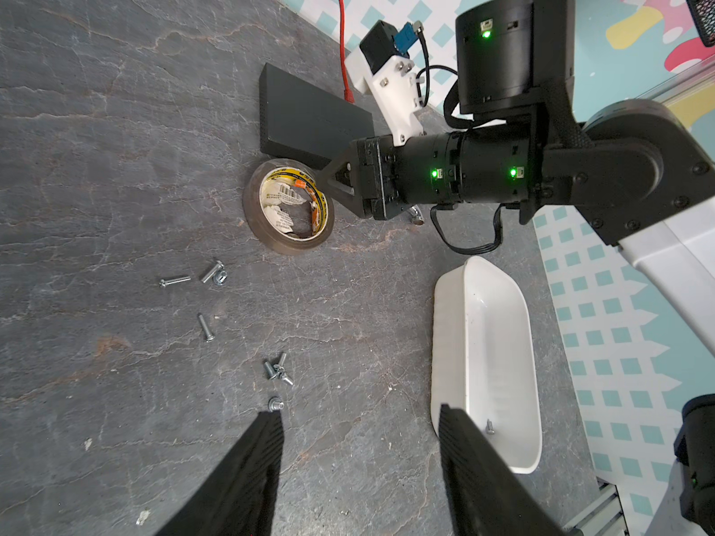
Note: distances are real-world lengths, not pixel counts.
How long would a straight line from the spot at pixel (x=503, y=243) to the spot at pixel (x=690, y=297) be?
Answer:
Estimated: 0.466 metres.
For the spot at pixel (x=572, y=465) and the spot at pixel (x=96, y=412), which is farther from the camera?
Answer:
The spot at pixel (x=572, y=465), it's more distant.
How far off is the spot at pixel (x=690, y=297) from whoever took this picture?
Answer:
I'd say 0.188 metres.
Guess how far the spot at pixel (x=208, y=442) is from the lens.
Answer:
The spot at pixel (x=208, y=442) sits about 0.236 metres away.
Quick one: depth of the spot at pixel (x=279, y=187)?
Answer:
0.326 metres or so.
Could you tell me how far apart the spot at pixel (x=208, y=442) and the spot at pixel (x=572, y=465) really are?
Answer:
About 0.644 metres, straight-line.
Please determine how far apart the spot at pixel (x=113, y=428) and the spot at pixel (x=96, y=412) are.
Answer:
0.015 metres or so.
